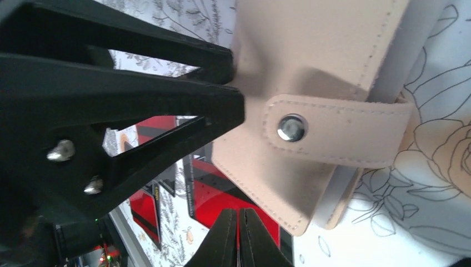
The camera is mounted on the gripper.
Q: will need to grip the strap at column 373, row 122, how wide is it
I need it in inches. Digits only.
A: 0.8
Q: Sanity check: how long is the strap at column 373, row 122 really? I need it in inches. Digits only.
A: 1.8
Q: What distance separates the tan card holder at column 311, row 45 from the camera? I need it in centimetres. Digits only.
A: 8.5
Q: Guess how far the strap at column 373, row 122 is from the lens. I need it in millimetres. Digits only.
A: 74
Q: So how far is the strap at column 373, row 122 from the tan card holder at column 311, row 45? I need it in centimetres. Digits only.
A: 3.4
